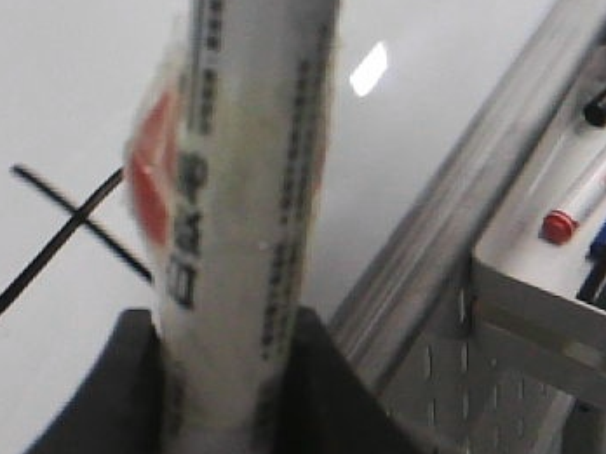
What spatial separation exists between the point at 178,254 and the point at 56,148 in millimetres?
116

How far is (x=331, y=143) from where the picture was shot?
0.242m

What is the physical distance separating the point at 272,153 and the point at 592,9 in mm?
260

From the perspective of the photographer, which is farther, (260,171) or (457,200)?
(457,200)

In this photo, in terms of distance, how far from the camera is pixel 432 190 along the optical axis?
25.5 centimetres

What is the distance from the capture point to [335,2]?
0.275 ft

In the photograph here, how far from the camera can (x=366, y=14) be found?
26.5cm

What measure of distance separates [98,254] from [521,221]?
31.1 cm

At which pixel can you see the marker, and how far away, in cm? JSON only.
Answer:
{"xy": [253, 93], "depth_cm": 8.3}

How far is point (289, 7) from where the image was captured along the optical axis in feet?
0.264

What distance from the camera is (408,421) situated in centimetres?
42.8

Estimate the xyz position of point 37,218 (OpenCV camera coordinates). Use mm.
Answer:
(-60, -2, 192)

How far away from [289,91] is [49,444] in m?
0.040

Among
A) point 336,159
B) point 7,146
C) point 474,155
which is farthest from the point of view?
point 474,155

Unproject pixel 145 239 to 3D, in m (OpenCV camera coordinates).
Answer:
(-0.020, 0.002, 0.110)

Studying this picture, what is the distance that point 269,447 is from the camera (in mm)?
104

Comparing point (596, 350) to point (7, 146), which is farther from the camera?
point (596, 350)

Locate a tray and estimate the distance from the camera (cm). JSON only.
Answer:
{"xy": [531, 301], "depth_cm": 42.3}

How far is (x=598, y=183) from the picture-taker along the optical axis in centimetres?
47.1
